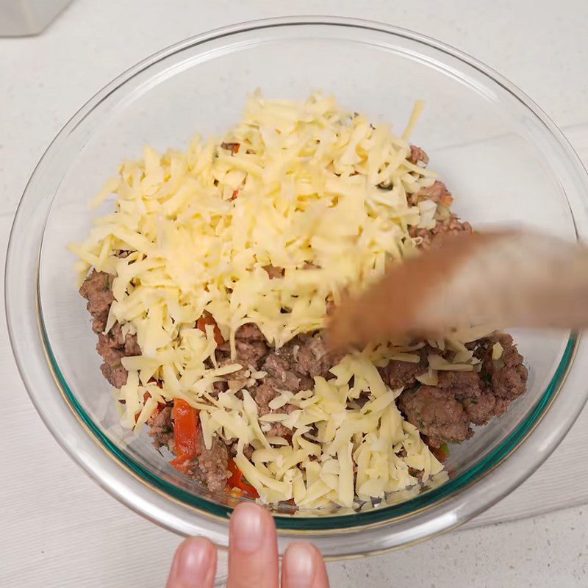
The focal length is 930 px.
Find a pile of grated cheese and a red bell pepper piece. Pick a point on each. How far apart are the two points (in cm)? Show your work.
Pile of grated cheese: pixel (217, 270), depth: about 38.1 cm
Red bell pepper piece: pixel (184, 434), depth: about 38.7 cm
Offset in the image plane: about 6.9 cm
Depth offset = 38.7 - 38.1 = 0.6 cm
Distance = sqrt(offset in the image plane^2 + depth offset^2) = sqrt(6.9^2 + 0.6^2) = 6.9 cm
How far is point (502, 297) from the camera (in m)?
0.300
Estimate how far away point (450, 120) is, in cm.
46.1
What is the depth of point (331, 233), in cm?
37.9
